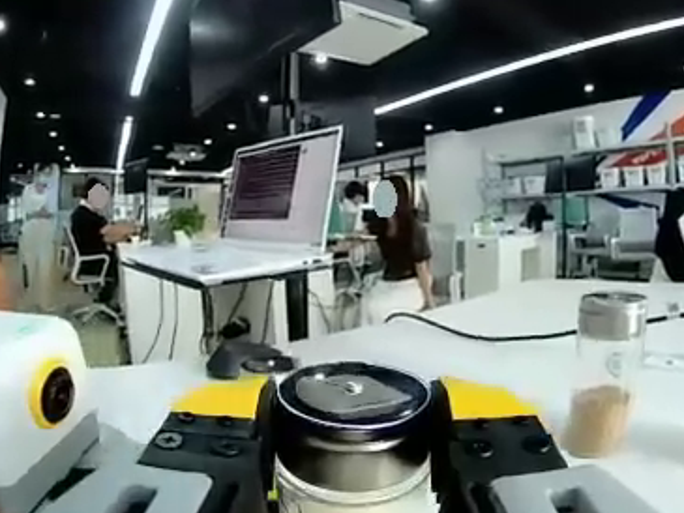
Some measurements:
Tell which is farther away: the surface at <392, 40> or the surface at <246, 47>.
The surface at <392, 40>.
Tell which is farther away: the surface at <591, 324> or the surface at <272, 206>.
The surface at <272, 206>.
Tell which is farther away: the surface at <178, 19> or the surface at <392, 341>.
The surface at <178, 19>.
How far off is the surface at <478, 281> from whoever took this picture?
337.5 cm.
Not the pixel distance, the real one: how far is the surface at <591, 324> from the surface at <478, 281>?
330.9 cm.
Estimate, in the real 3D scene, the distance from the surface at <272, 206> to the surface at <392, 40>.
287.6 cm.
